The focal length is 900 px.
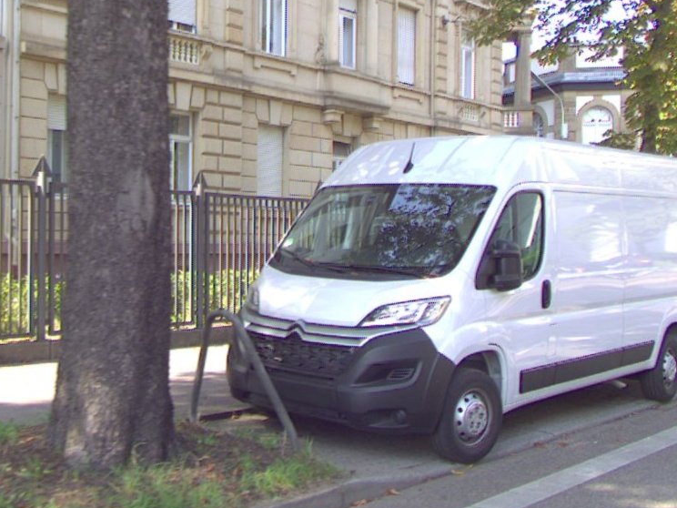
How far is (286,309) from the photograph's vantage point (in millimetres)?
6986

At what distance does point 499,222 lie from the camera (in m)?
7.20

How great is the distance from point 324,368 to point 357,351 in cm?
27

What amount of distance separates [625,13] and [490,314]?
28.2 feet

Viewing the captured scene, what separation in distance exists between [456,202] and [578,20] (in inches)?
273

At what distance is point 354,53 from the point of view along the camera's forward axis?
24.9 m

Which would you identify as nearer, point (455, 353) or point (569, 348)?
point (455, 353)

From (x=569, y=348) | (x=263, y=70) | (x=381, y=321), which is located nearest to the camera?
(x=381, y=321)

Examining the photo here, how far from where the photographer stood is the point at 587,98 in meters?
40.6

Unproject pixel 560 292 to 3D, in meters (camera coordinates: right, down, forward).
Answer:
(1.75, 0.30, 7.88)

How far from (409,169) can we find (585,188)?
1.59m

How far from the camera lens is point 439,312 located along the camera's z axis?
21.8 ft

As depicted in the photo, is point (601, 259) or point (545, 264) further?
point (601, 259)

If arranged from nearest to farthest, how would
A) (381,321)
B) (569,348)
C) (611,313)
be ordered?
(381,321)
(569,348)
(611,313)

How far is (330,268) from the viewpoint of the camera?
719 cm

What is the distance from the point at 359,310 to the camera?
6.65m

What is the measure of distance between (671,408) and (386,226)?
3.23 metres

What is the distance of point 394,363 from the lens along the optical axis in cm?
649

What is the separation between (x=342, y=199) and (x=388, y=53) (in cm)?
1849

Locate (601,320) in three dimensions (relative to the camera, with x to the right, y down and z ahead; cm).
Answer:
(224, 56, 858)

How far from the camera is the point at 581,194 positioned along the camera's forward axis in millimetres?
8257

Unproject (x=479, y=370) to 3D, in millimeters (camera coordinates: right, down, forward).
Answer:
(981, 805, 6868)

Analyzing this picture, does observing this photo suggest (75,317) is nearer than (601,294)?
Yes
